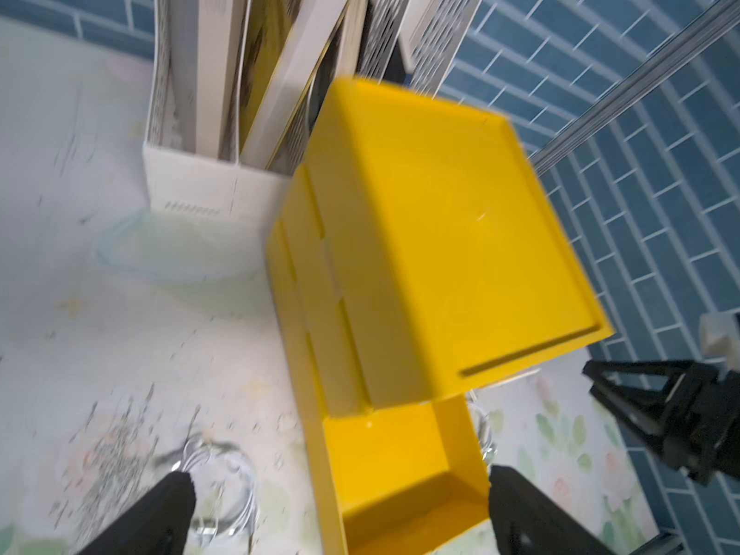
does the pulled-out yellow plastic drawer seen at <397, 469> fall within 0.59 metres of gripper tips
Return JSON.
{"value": true}

